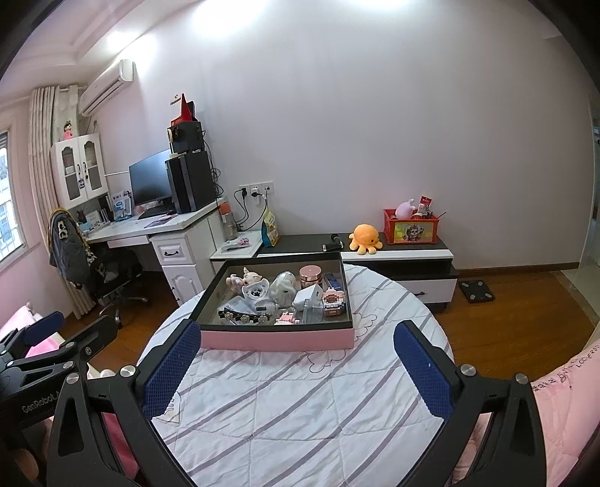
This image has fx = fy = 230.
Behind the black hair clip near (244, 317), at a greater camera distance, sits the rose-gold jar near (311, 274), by 8.0 centimeters.
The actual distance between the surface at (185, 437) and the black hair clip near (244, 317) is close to 22.4 centimeters.
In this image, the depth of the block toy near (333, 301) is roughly 43.3 centimeters.
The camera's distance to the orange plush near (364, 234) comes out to 125.3 centimeters.
